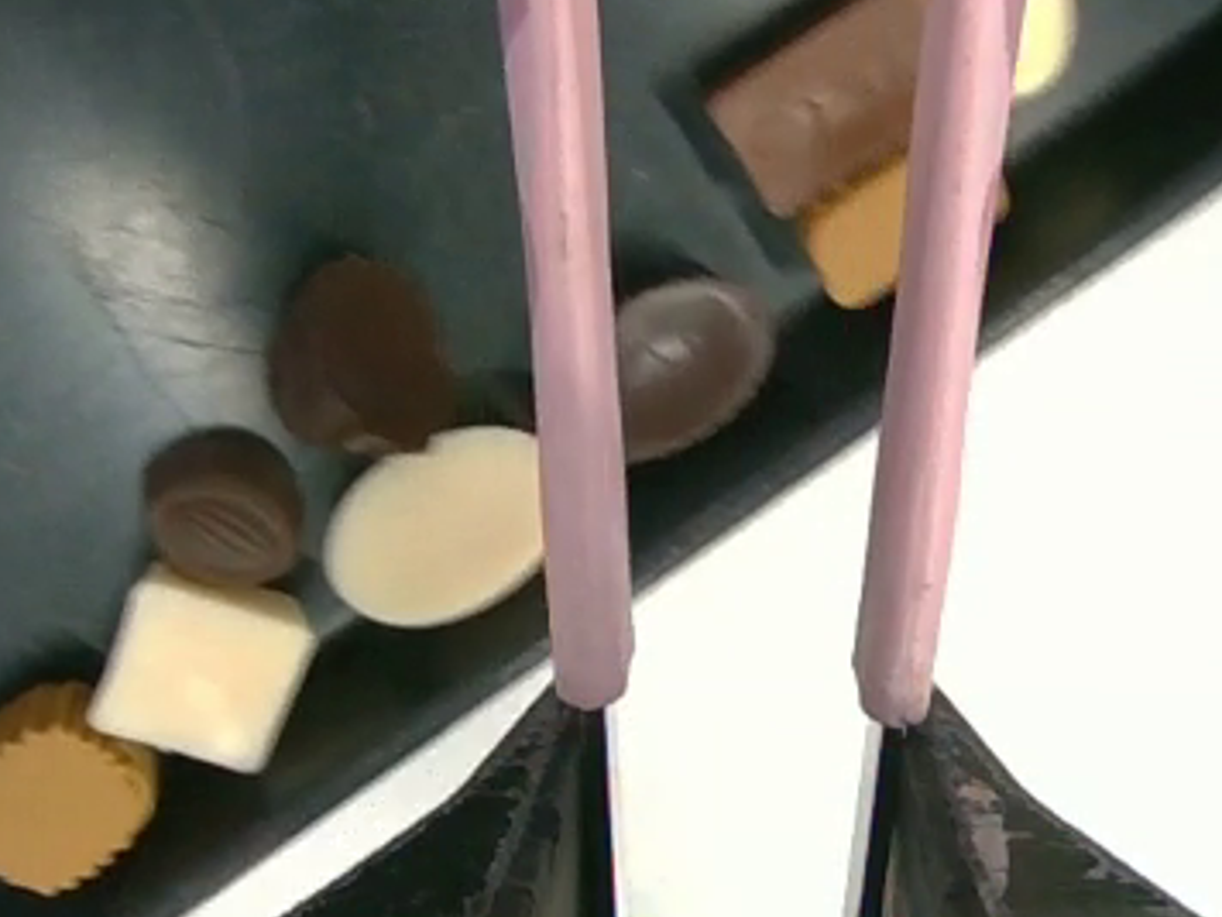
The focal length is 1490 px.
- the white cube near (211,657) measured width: 2.7 centimetres.
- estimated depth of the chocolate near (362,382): 21.4 centimetres.
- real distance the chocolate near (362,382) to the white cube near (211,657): 5.2 centimetres.
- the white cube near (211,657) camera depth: 22.9 centimetres.
